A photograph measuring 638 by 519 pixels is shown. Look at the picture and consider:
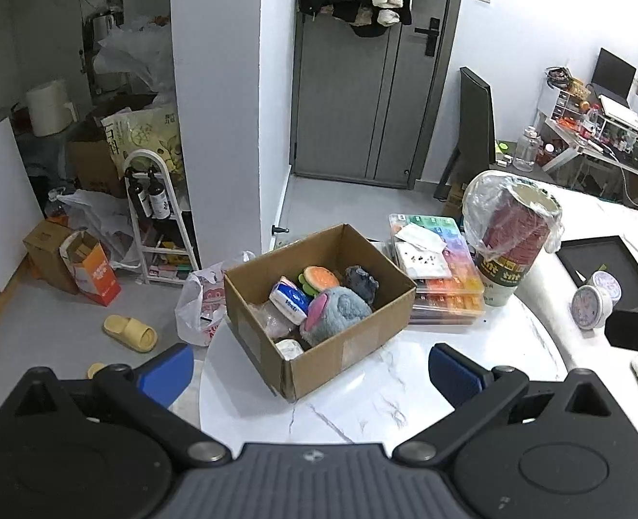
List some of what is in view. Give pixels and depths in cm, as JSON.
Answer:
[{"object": "pink ear", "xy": [316, 309], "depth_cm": 45.0}, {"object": "open cardboard box", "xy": [345, 344], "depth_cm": 40.7}, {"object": "round white marble table", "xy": [365, 412], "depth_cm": 42.8}, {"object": "blue-and-white tissue pack", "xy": [290, 301], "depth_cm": 44.7}, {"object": "dark grey plush", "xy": [362, 281], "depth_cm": 51.8}, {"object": "orange burger-shaped plush", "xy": [319, 279], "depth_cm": 51.8}]

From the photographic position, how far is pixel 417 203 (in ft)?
6.727

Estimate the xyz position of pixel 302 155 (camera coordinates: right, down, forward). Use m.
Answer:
(-0.095, -0.616, 2.084)

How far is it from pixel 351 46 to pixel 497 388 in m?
1.881

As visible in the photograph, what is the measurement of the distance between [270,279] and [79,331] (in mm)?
1180

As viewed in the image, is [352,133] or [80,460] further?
[352,133]

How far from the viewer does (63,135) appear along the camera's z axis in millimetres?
1345

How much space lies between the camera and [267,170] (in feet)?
4.068

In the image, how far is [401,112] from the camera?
1827 millimetres

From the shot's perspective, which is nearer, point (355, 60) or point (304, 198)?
point (355, 60)

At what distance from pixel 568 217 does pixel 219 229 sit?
143.6cm

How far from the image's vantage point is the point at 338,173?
214.2cm

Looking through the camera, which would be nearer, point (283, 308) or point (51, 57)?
point (283, 308)

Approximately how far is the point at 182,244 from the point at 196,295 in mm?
336

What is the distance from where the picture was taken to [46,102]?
1.229 m

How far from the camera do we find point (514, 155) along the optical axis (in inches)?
65.43

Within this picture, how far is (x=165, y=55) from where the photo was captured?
2.971 feet

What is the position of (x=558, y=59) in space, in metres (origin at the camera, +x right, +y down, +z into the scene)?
(1.343, -1.110, 1.439)
